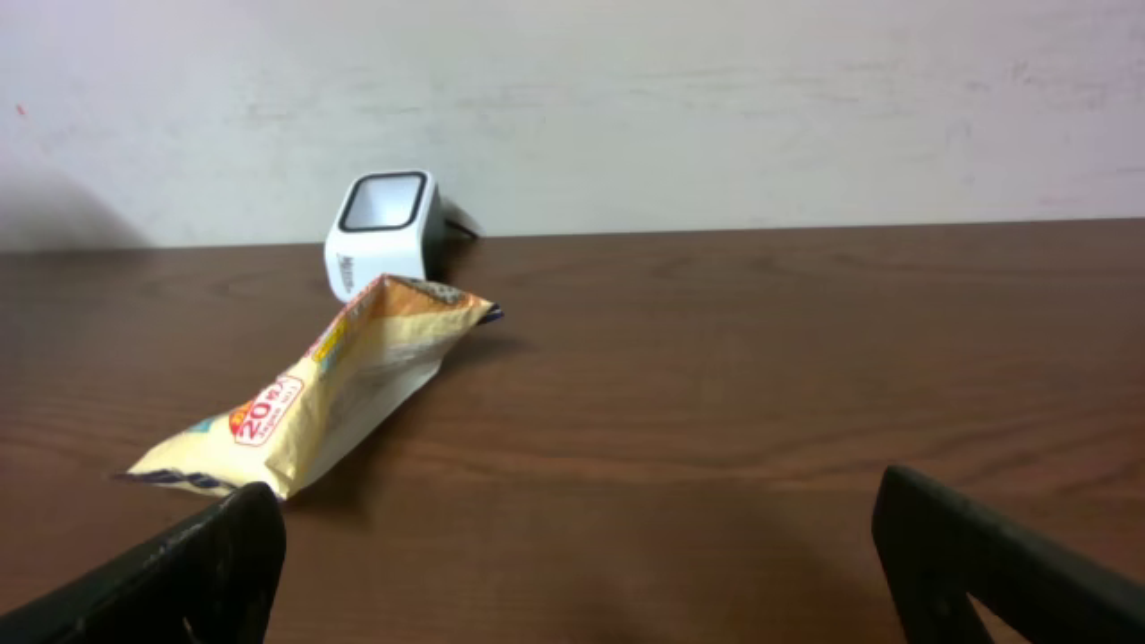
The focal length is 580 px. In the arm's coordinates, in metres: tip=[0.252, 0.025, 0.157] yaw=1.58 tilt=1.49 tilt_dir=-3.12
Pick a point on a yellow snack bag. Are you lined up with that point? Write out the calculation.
Yellow snack bag: at (279, 439)
Going straight down, the gripper lands: below the picture
Error right in the picture ≈ -0.149 m
Error up in the picture ≈ 0.148 m
Picture right, in the arm's axes = (cos(yaw), sin(yaw)) = (cos(1.58), sin(1.58)) = (-0.009, 1.000)
Picture up, in the arm's axes = (-sin(yaw), cos(yaw)) = (-1.000, -0.009)
Move = error right · picture right + error up · picture up = -0.149 · (-0.009, 1.000) + 0.148 · (-1.000, -0.009) = (-0.147, -0.150) m
Goal = tip + move = (0.252, 0.025) + (-0.147, -0.150) = (0.105, -0.125) m
Distance to move = √((-0.147)² + (-0.150)²) = 0.210 m
Lined up (within 0.02 m)? 0.210 ≥ 0.02, so no
